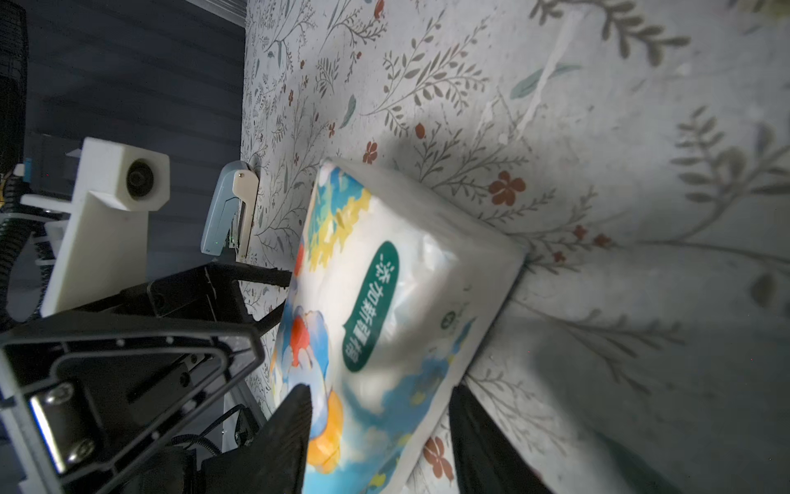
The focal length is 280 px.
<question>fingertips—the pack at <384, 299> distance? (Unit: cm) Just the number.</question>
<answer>3.7</answer>
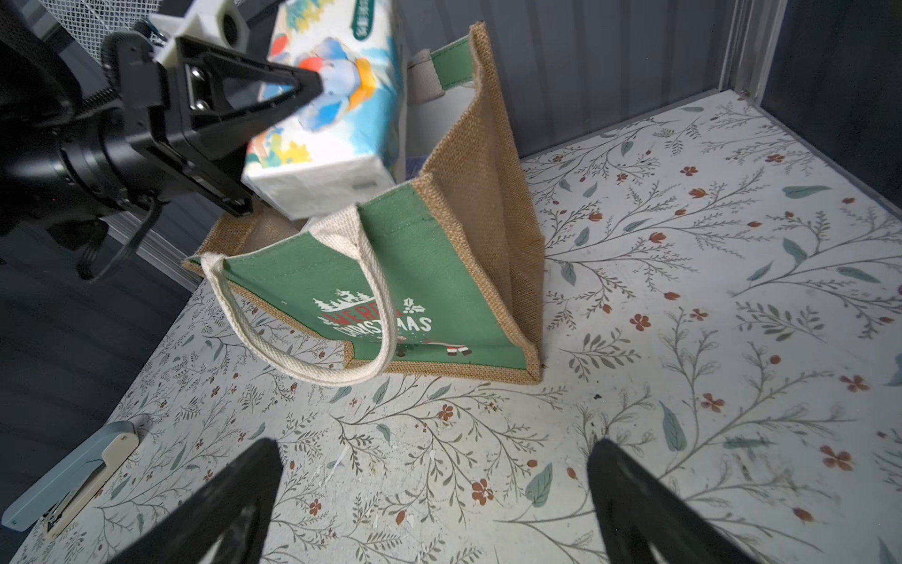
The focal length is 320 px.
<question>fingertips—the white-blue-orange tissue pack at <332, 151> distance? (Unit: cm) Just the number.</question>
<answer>16.0</answer>
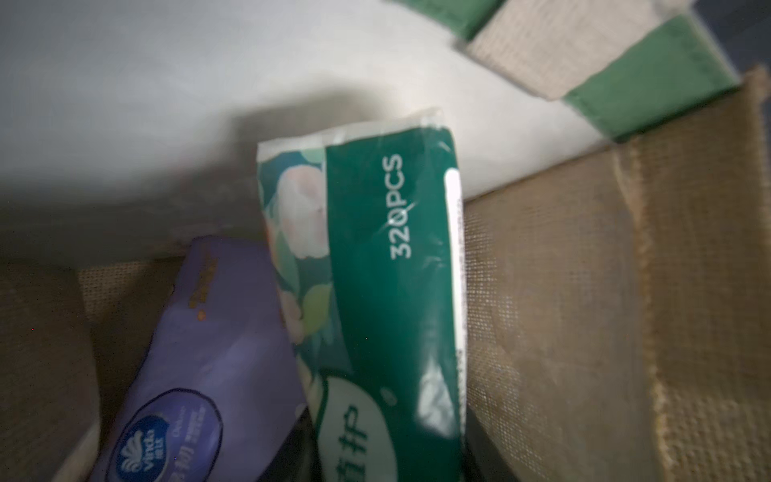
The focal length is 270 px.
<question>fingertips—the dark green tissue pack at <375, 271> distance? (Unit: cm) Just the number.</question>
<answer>5.7</answer>
